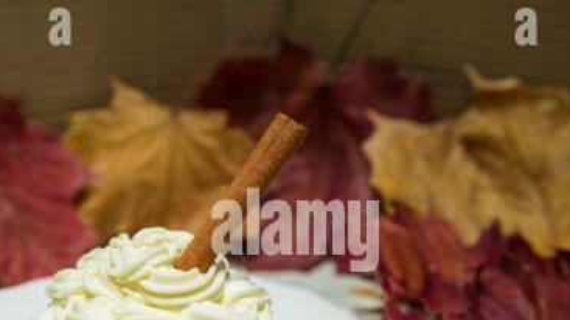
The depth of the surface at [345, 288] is 0.526 meters.
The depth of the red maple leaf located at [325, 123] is 0.566 meters.
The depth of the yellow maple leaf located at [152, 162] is 0.541 meters.
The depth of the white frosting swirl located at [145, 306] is 0.371 meters.
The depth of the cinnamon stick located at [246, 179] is 0.388 meters.
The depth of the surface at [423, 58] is 0.585 meters.
